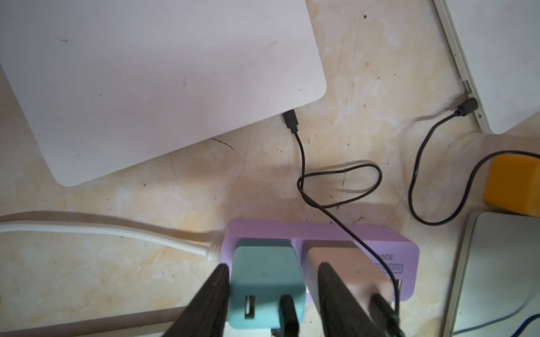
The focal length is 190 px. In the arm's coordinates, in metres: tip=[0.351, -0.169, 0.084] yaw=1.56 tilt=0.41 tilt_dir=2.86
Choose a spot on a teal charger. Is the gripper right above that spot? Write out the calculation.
Teal charger: pixel (267, 275)
Going straight down, the gripper lands at: (271, 273)
Gap right in the picture ≈ -0.002 m
Gap up in the picture ≈ 0.000 m
Picture right, in the arm's axes = (cos(yaw), sin(yaw)) = (cos(1.56), sin(1.56)) = (0.011, 1.000)
Picture up, in the arm's axes = (-sin(yaw), cos(yaw)) = (-1.000, 0.011)
Move = gap right · picture right + gap up · picture up = -0.002 · (0.011, 1.000) + 0.000 · (-1.000, 0.011) = (0.000, -0.002) m
New position = tip + move = (0.351, -0.169) + (0.000, -0.002) = (0.351, -0.171) m
Distance to move = √(0.000² + (-0.002)²) = 0.002 m
Lined up (within 0.02 m)? 0.002 < 0.02, so yes
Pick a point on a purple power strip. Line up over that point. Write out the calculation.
Purple power strip: pixel (398, 250)
Going straight down, the gripper lands at: (271, 273)
Gap right in the picture ≈ 0.105 m
Gap up in the picture ≈ -0.015 m (measured parallel to the ground, though from here the point appears above the landing spot)
Picture right, in the arm's axes = (cos(yaw), sin(yaw)) = (cos(1.56), sin(1.56)) = (0.011, 1.000)
Picture up, in the arm's axes = (-sin(yaw), cos(yaw)) = (-1.000, 0.011)
Move = gap right · picture right + gap up · picture up = 0.105 · (0.011, 1.000) + (-0.015) · (-1.000, 0.011) = (0.016, 0.105) m
New position = tip + move = (0.351, -0.169) + (0.016, 0.105) = (0.367, -0.064) m
Distance to move = √(0.016² + 0.105²) = 0.106 m
Already lined up (within 0.02 m)? 0.106 ≥ 0.02, so no
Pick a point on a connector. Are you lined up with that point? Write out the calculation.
Connector: pixel (289, 116)
Going straight down, the gripper lands at: (271, 273)
Gap right in the picture ≈ 0.022 m
Gap up in the picture ≈ 0.084 m
Picture right, in the arm's axes = (cos(yaw), sin(yaw)) = (cos(1.56), sin(1.56)) = (0.011, 1.000)
Picture up, in the arm's axes = (-sin(yaw), cos(yaw)) = (-1.000, 0.011)
Move = gap right · picture right + gap up · picture up = 0.022 · (0.011, 1.000) + 0.084 · (-1.000, 0.011) = (-0.084, 0.023) m
New position = tip + move = (0.351, -0.169) + (-0.084, 0.023) = (0.267, -0.146) m
Distance to move = √((-0.084)² + 0.023²) = 0.087 m
Lined up (within 0.02 m)? 0.087 ≥ 0.02, so no
